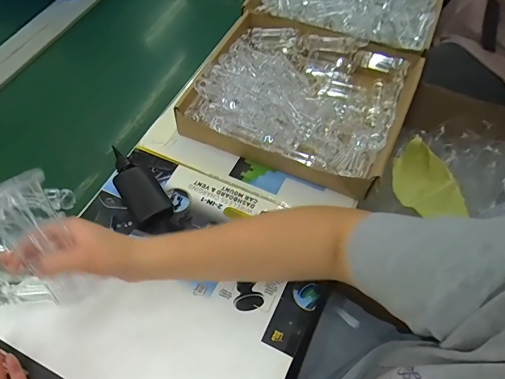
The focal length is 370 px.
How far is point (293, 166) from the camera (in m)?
0.538
